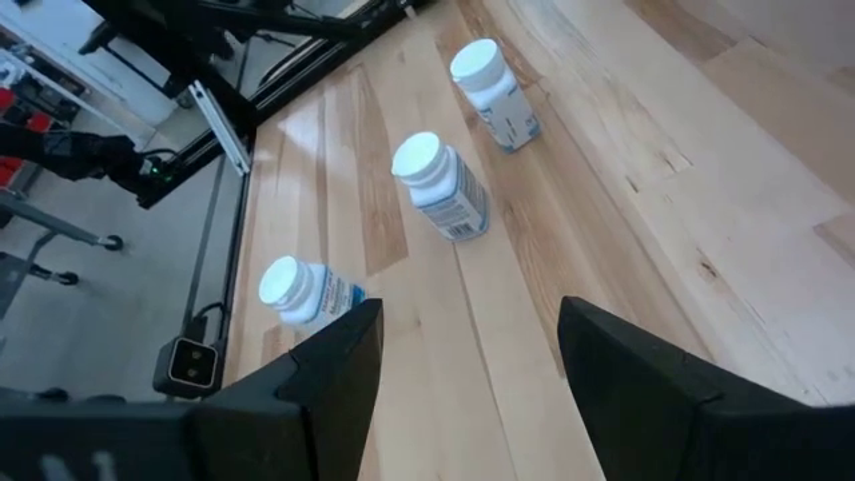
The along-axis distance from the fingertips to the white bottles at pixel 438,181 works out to 21.1 cm.
